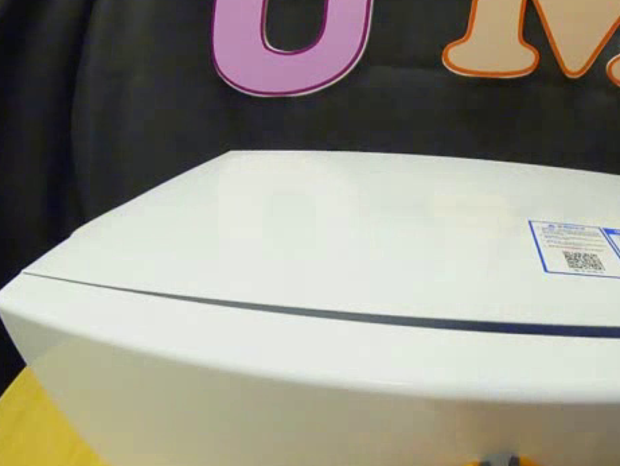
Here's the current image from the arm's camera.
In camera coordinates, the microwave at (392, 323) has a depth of 134 mm.
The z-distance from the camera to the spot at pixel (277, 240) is 197 mm.
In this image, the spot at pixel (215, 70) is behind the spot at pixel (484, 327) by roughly 524 mm.
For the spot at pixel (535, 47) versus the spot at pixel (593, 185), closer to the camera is the spot at pixel (593, 185).
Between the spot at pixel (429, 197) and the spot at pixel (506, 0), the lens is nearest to the spot at pixel (429, 197).
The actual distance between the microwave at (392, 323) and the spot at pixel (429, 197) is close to 125 mm.
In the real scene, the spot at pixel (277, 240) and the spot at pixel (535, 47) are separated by 436 mm, point to point.
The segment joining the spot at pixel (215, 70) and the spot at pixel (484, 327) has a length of 658 mm.
